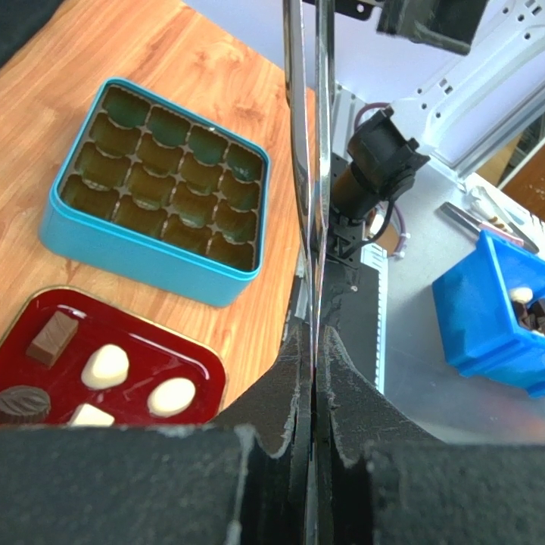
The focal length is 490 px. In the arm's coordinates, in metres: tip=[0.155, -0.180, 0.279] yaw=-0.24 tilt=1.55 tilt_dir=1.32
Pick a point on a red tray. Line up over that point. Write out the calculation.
Red tray: pixel (166, 356)
Going straight down, the gripper lands at: (106, 514)
Offset right in the picture: about 0.017 m
Offset up in the picture: about 0.126 m
Picture right, in the arm's axes = (cos(yaw), sin(yaw)) = (cos(-0.24), sin(-0.24)) = (0.971, -0.238)
Picture up, in the arm's axes = (-sin(yaw), cos(yaw)) = (0.238, 0.971)
Move = offset right * picture right + offset up * picture up = 0.017 * (0.971, -0.238) + 0.126 * (0.238, 0.971) = (0.046, 0.118) m
Target = tip + move = (0.155, -0.180) + (0.046, 0.118) = (0.201, -0.062) m
Length of the move = sqrt(0.046^2 + 0.118^2) = 0.127 m
Lined up before the move (within 0.02 m)? 0.127 >= 0.02, so no
